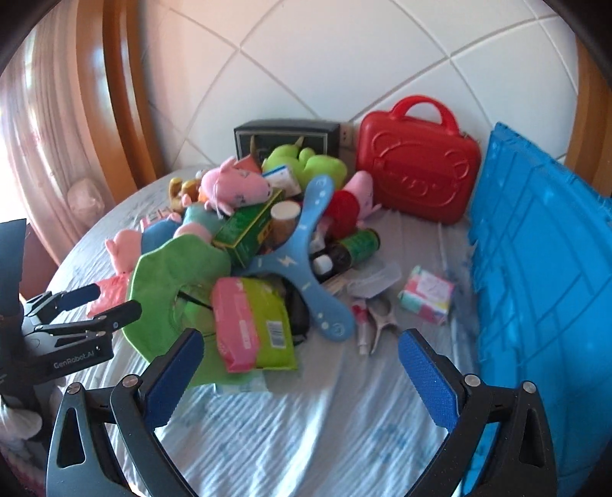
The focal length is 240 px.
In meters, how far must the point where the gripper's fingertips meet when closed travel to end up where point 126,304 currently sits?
0.151

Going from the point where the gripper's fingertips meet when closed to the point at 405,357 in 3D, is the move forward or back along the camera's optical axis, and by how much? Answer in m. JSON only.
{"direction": "back", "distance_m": 0.030}

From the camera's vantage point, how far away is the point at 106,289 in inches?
12.94

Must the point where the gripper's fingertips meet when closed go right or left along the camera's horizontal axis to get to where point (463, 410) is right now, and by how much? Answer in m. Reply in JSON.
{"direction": "right", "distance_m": 0.050}

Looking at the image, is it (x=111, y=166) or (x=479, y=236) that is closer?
(x=479, y=236)

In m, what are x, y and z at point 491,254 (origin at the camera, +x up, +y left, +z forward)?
(0.010, -0.270, 0.256)

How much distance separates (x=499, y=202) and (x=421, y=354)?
0.310 m

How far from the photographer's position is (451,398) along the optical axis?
5.7cm

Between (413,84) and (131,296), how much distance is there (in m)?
0.725

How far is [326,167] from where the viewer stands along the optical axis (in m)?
0.462

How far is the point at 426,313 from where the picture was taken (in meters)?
0.326

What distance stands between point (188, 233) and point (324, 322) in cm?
22.7

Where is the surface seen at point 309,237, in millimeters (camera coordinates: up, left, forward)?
(36, -12, 360)

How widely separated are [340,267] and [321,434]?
0.815 feet

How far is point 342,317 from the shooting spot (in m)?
0.315

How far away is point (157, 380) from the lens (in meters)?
0.065

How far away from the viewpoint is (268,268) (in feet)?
1.237

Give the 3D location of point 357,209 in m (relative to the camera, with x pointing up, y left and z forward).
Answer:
(0.103, -0.112, 0.452)

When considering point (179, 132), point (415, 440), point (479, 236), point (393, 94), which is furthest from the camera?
point (179, 132)

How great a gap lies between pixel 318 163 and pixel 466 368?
46.9 centimetres

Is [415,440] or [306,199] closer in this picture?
[415,440]

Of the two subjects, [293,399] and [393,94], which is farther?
[393,94]

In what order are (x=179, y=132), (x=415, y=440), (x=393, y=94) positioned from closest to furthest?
(x=415, y=440)
(x=393, y=94)
(x=179, y=132)

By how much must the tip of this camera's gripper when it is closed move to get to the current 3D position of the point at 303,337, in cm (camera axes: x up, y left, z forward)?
(-7.2, -0.2, 19.7)

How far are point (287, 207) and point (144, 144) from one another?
0.749 metres

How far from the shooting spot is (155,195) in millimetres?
676

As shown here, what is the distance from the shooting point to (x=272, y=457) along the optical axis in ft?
0.692
